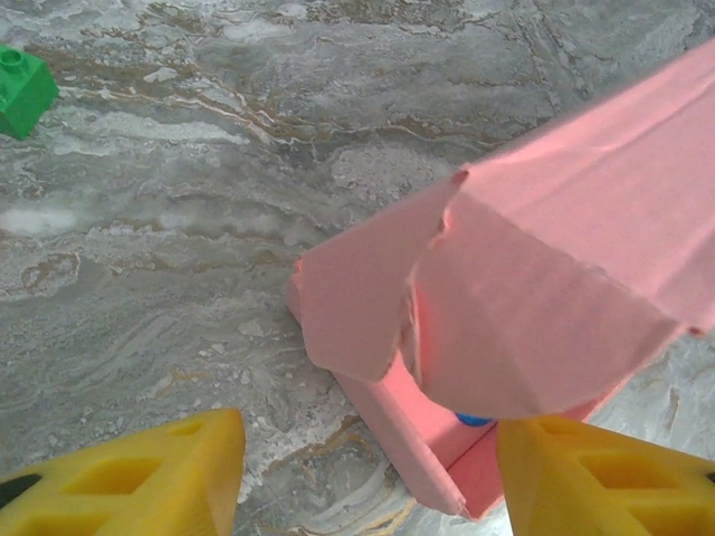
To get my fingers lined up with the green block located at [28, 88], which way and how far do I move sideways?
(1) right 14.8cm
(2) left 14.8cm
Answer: (2)
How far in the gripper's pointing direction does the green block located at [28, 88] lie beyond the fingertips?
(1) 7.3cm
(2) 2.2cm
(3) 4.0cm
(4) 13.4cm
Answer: (4)
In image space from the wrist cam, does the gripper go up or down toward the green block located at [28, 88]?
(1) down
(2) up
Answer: (2)
